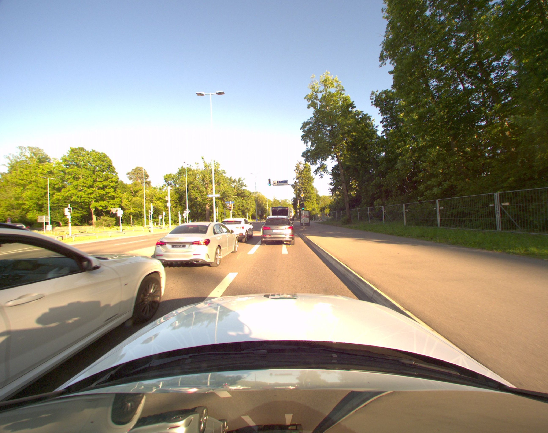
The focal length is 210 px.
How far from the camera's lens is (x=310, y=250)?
30.7ft

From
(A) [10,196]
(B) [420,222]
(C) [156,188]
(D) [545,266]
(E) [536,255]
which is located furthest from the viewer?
(C) [156,188]

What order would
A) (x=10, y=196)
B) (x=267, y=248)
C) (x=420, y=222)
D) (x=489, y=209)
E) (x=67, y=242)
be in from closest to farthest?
(x=67, y=242)
(x=267, y=248)
(x=489, y=209)
(x=420, y=222)
(x=10, y=196)

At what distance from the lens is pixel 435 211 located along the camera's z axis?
13.8 meters

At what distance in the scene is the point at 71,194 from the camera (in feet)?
165

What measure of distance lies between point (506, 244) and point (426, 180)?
1114 centimetres

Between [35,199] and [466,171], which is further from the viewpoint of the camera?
[35,199]

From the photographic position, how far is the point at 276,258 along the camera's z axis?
25.5ft

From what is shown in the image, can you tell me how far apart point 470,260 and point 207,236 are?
7307 millimetres

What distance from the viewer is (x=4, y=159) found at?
172 feet

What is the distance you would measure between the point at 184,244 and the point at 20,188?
262ft

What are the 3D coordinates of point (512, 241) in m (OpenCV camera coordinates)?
(8.22, 0.92, 7.18)

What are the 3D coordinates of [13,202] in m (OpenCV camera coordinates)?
(-66.46, -3.16, 51.56)

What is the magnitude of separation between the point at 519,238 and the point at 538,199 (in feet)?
13.7

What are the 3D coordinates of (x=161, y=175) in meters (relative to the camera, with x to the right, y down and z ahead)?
(-43.83, -14.83, 77.52)

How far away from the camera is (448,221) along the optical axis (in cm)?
1363

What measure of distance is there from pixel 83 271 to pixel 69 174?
232 feet

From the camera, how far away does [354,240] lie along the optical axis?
10.7m

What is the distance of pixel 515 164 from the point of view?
10752mm

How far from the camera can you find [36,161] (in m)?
56.3

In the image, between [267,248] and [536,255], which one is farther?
[267,248]

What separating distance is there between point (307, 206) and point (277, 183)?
55416 millimetres

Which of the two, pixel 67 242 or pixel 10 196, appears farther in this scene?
pixel 10 196
